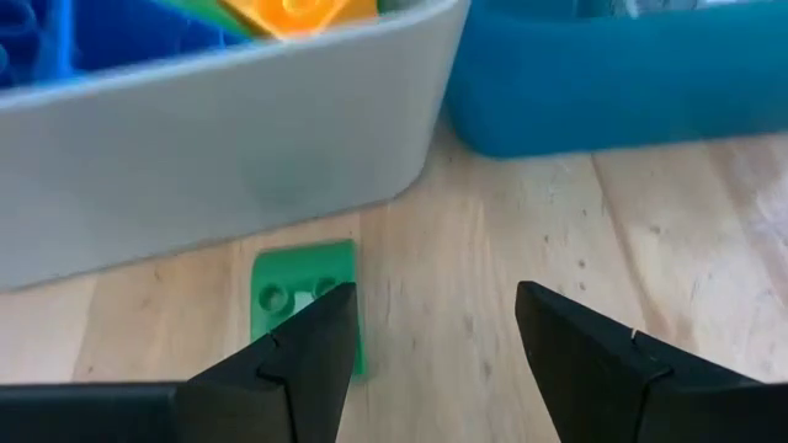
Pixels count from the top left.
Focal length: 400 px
Question: What is the distance that the fingertips are from the flat green block located at [296, 293]? Answer in mm.
Answer: 44 mm

